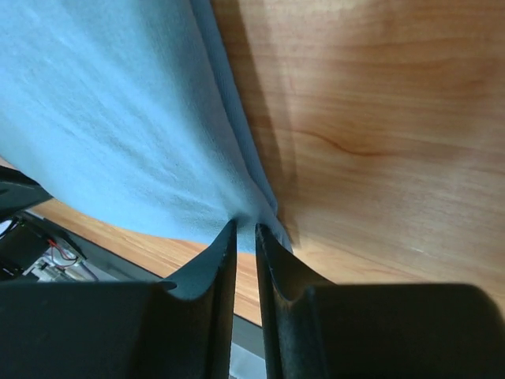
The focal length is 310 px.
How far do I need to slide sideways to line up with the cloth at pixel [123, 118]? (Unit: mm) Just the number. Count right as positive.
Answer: -54
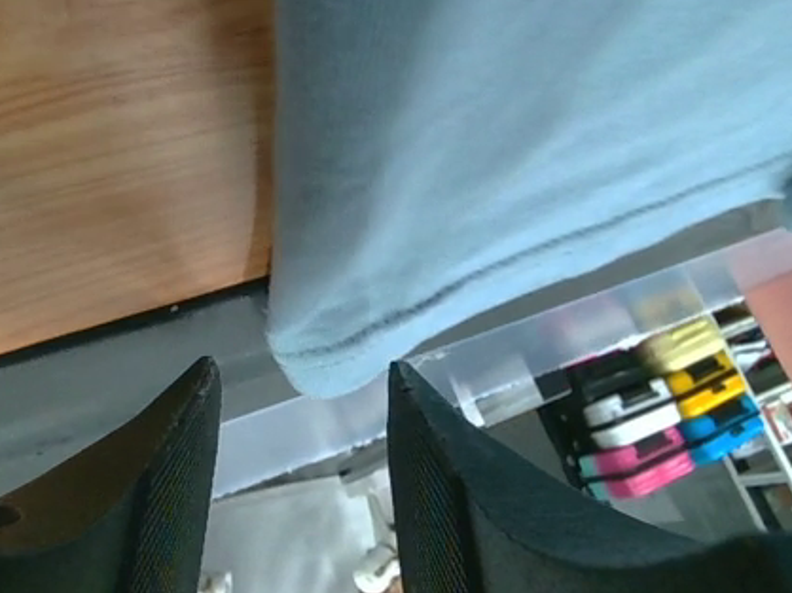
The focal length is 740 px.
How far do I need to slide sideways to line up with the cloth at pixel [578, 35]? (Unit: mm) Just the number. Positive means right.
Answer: 32
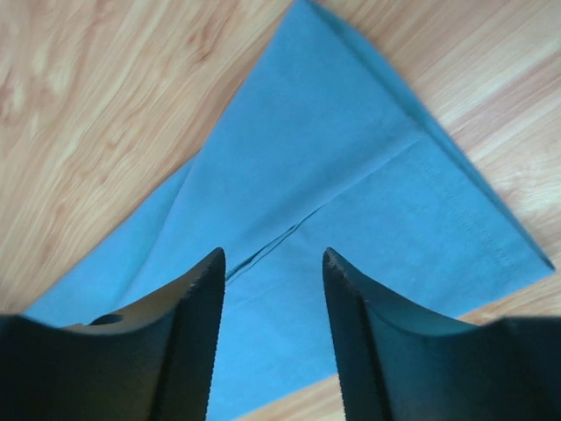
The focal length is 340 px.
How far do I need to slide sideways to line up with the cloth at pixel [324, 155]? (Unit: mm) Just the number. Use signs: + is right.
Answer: 36
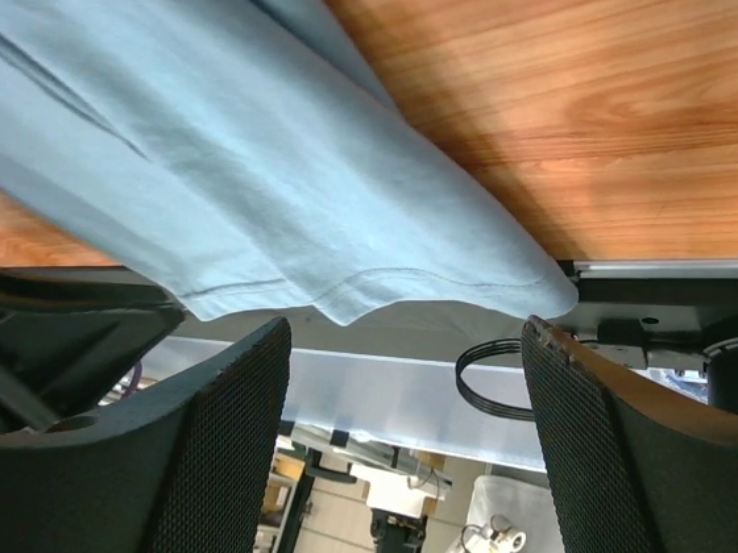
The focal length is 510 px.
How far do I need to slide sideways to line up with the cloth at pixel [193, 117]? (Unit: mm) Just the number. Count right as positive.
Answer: -69
